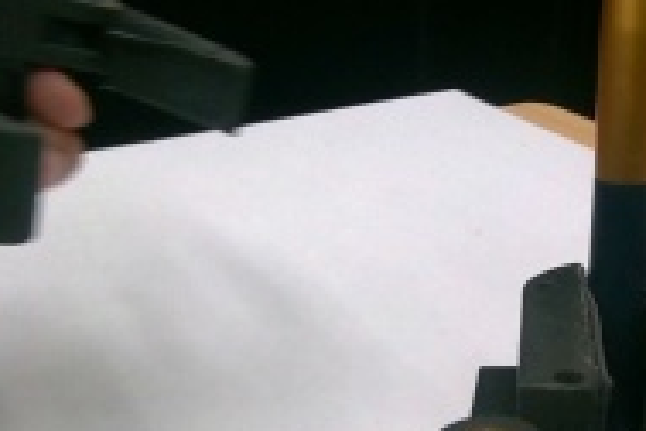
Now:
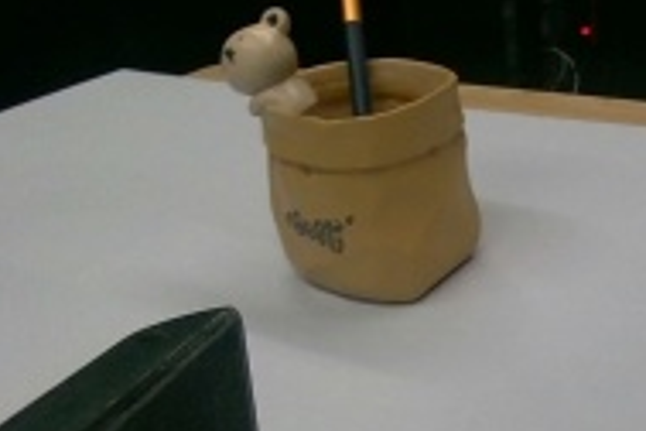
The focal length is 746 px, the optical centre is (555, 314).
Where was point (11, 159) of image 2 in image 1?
[354, 167]
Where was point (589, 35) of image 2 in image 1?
out of view
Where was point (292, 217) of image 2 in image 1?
out of view
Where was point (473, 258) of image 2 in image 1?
out of view
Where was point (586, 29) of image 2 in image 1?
out of view
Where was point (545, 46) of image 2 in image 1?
out of view
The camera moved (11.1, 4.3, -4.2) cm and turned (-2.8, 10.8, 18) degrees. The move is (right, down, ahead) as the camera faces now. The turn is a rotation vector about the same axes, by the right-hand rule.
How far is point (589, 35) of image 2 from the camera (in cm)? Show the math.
In image 1: out of view, so can't triangulate
Depth ≈ 200.5 cm
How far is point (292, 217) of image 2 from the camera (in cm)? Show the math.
In image 1: out of view, so can't triangulate
Depth ≈ 28.8 cm
